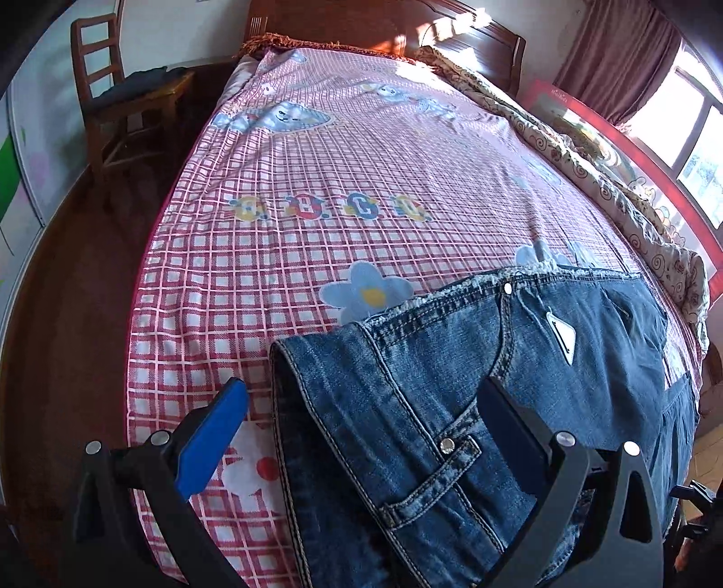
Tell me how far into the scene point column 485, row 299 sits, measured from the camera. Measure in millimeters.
around 165 millimeters
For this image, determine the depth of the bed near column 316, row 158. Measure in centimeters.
around 25.0 centimeters
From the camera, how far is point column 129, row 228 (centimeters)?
around 70.3 centimeters
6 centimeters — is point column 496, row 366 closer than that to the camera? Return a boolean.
false
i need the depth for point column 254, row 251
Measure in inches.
around 6.3 inches
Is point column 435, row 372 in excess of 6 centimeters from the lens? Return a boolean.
true
